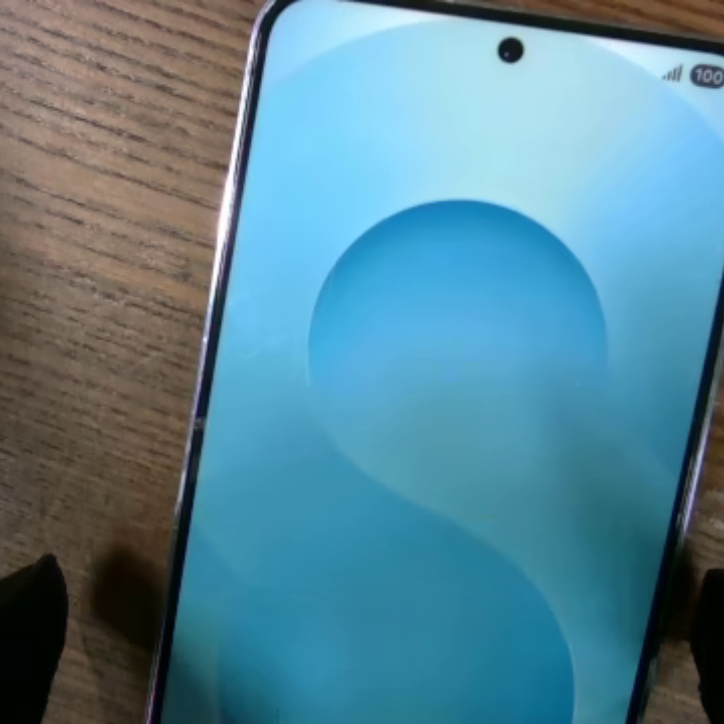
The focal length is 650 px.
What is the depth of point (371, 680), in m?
0.097
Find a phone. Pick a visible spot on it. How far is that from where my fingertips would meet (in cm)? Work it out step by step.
Where the fingertips would meet: pixel (378, 600), depth ≈ 9.5 cm
Phone: pixel (495, 171), depth ≈ 9.1 cm
Forward = object depth − fingertip depth = 9.1 − 9.5 = -0.4 cm
Right of the fingertips ≈ 1.6 cm
Down from the fingertips ≈ -6.1 cm
Total distance = √(forward² + right² + down²) = √((-0.4)² + 1.6² + (-6.1)²) = 6.3 cm
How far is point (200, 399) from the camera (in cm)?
9.9
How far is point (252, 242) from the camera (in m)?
0.095
